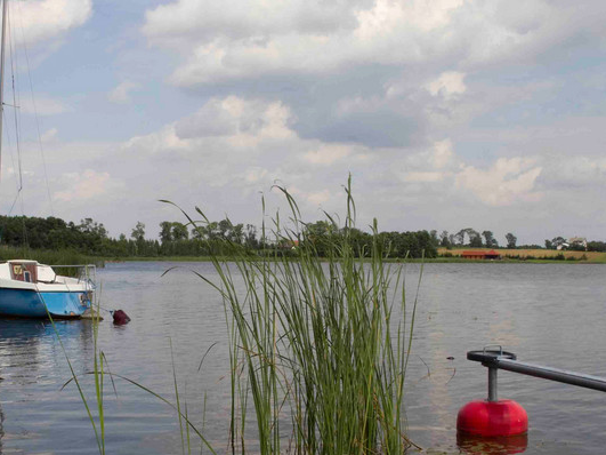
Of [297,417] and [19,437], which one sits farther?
[19,437]

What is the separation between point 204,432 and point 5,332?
526 inches

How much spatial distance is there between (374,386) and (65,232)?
44.2 metres

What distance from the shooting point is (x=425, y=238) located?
21.0ft

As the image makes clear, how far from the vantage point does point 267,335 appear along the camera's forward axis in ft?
17.8

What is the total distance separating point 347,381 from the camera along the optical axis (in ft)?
17.3

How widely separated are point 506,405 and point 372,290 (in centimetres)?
338

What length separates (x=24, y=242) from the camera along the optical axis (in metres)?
28.2

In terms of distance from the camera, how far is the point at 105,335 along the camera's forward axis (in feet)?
66.7

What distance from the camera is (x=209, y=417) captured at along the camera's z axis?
30.2 feet

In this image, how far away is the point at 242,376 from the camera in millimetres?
11494

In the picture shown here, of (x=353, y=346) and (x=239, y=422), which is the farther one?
(x=239, y=422)

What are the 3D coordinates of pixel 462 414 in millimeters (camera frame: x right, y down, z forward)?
(1554, 1834, 8188)

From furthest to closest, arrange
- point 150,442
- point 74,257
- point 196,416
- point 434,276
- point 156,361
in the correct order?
point 434,276 → point 74,257 → point 156,361 → point 196,416 → point 150,442

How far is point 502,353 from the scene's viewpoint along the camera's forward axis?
7.08 meters

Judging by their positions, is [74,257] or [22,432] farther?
[74,257]

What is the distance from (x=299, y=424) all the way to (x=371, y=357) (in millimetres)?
797

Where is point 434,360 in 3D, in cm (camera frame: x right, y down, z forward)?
(240, 246, 1539)

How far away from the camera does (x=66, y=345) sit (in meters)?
17.3

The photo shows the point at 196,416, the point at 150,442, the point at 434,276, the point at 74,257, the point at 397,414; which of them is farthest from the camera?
the point at 434,276

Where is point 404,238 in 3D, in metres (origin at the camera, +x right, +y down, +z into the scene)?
(0.78, 0.09, 6.49)

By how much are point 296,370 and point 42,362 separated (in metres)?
9.89

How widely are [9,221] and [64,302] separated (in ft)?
45.5
